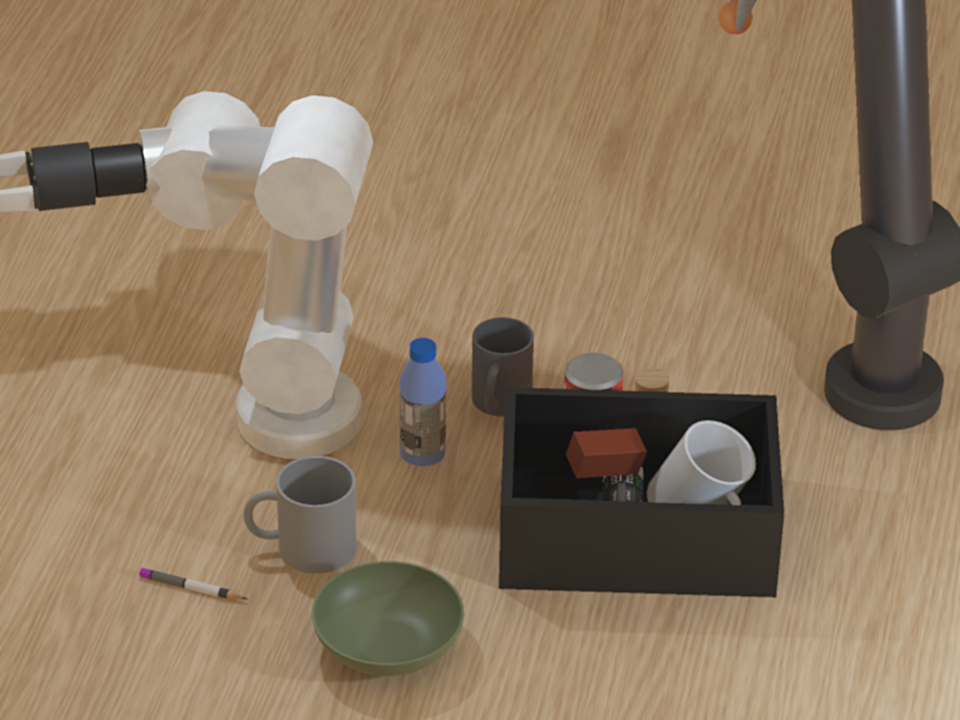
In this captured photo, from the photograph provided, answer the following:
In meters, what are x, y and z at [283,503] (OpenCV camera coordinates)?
(-0.211, 0.154, 3.315)

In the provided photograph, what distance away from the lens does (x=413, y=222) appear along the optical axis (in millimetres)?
3872

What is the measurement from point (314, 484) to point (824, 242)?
2.682 feet

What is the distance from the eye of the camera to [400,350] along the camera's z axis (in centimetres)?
366.7

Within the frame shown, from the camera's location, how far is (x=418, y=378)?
11.254ft

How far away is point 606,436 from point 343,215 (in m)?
0.38

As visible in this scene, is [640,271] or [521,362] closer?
[521,362]

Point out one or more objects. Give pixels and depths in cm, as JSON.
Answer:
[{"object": "bowl", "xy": [388, 617], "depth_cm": 329.5}, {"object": "ball", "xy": [731, 18], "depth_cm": 358.6}]

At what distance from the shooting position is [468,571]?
3361 millimetres

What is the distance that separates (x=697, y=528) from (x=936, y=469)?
37.2 centimetres

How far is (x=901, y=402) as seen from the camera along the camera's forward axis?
3.54 metres

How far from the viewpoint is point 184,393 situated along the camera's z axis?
359.8 cm

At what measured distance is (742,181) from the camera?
3952 mm

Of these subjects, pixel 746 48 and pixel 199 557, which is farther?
pixel 746 48

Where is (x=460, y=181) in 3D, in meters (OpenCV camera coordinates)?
(-0.025, -0.228, 3.944)

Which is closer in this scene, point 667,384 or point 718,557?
point 718,557

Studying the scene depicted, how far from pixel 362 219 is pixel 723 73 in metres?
0.59

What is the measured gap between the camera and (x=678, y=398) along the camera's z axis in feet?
11.19
